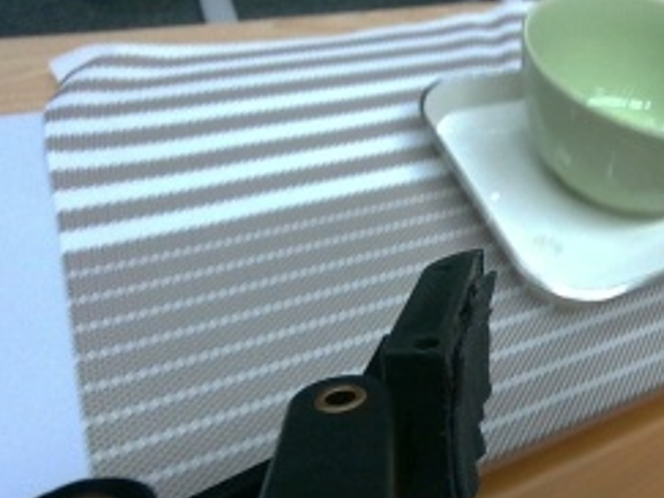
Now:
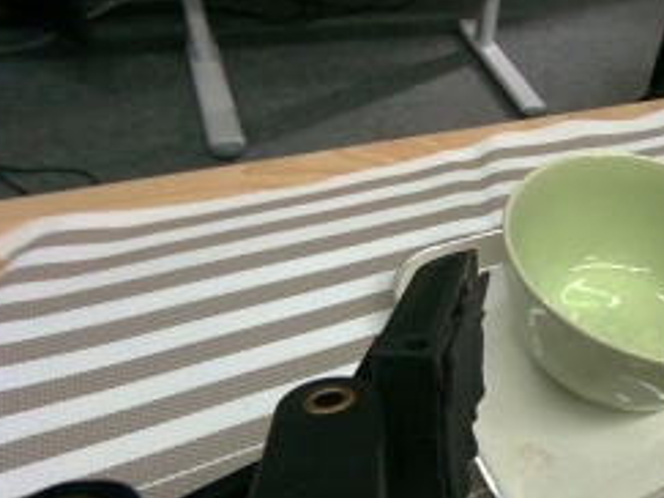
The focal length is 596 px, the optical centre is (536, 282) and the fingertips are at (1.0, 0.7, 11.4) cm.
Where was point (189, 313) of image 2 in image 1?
[237, 122]
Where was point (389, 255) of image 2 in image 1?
[413, 90]
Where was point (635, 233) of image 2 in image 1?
[643, 70]
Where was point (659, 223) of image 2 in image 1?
out of view
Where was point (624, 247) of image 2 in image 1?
[631, 85]
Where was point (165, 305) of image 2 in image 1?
[214, 113]
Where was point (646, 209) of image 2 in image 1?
[654, 50]
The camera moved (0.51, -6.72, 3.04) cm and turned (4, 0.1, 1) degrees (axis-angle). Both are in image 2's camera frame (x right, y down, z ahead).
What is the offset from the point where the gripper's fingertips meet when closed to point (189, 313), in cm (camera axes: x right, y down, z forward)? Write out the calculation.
In image 1: (237, 122)
Lens distortion: small
Without the rotation = (237, 122) rotated by (-4, -0.1, -1) degrees = (238, 171)
Disparity in y = 171 - 313 = -142 px
Pixels from centre = 171 - 282 = -111 px
Depth = (focal length * move down - pixels from centre * move ahead) / disparity = (596 * (-6.72) - (-111) * 3.04) / (-142) = (-4005.12 - (-337.44)) / (-142) = -3667.68 / (-142) = 25.8 cm
Right of the camera = (x - centre x) * depth / focal length = (189 - 536) * 25.8 / 596 = -15.0 cm
Down from the camera = (y - centre y) * depth / focal length = (313 - 282) * 25.8 / 596 = 1.3 cm
Offset = (right, down, depth) - fingertips = (-15.0, 1.3, 25.8) - (1.0, 0.7, 11.4) = (-16.0, 0.6, 14.4) cm
Between the fingers? no
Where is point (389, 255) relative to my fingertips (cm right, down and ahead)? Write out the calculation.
In image 1: (413, 90)
Lens distortion: small
Without the rotation = (413, 90) rotated by (-4, -0.1, -1) degrees = (411, 137)
Disparity in y = 137 - 255 = -118 px
Pixels from centre = 137 - 282 = -145 px
Depth = (focal length * move down - pixels from centre * move ahead) / disparity = (596 * (-6.72) - (-145) * 3.04) / (-118) = (-4005.12 - (-440.8)) / (-118) = -3564.32 / (-118) = 30.2 cm
Right of the camera = (x - centre x) * depth / focal length = (389 - 536) * 30.2 / 596 = -7.4 cm
Down from the camera = (y - centre y) * depth / focal length = (255 - 282) * 30.2 / 596 = -1.4 cm
Offset = (right, down, depth) - fingertips = (-7.4, -1.4, 30.2) - (1.0, 0.7, 11.4) = (-8.4, -2.1, 18.8) cm
Between the fingers? no
